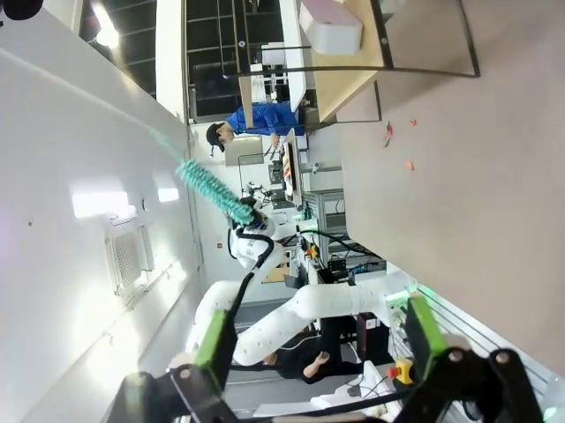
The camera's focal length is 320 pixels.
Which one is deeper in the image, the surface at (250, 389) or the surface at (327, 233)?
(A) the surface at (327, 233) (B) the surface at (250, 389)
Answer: B
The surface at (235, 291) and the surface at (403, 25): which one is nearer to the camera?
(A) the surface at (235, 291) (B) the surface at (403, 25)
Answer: B
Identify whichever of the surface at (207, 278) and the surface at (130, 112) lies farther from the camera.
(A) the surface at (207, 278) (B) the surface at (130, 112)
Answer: A
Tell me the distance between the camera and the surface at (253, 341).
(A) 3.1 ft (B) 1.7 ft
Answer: A
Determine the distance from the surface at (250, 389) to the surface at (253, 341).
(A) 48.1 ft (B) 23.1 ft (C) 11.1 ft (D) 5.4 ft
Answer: C
